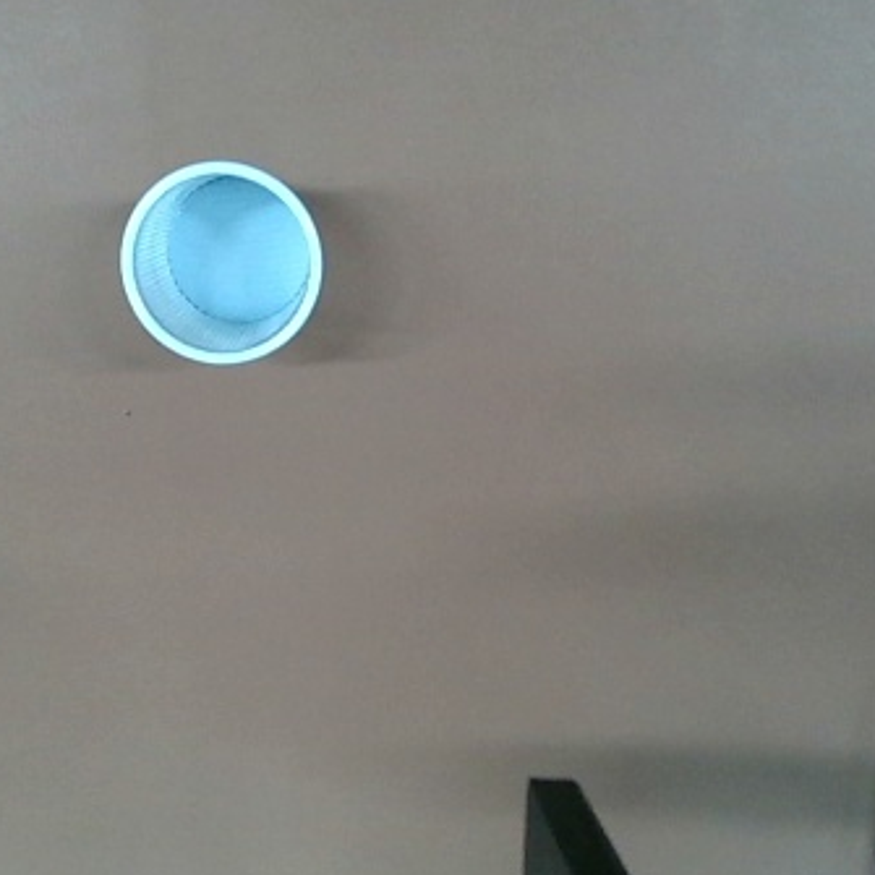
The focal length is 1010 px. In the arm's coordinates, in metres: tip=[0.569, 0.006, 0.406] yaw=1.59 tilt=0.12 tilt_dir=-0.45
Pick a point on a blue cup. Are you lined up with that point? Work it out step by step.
Blue cup: pixel (225, 267)
Spot straight below the gripper: (319, 378)
Gap right in the picture ≈ -0.050 m
Gap up in the picture ≈ 0.061 m
Picture right, in the arm's axes = (cos(yaw), sin(yaw)) = (cos(1.59), sin(1.59)) = (-0.019, 1.000)
Picture up, in the arm's axes = (-sin(yaw), cos(yaw)) = (-1.000, -0.019)
Move = gap right × picture right + gap up × picture up = -0.050 × (-0.019, 1.000) + 0.061 × (-1.000, -0.019) = (-0.060, -0.051) m
Goal = tip + move = (0.569, 0.006) + (-0.060, -0.051) = (0.509, -0.045) m
Length of the move = √((-0.060)² + (-0.051)²) = 0.079 m
Lined up (within 0.02 m)? 0.079 ≥ 0.02, so no
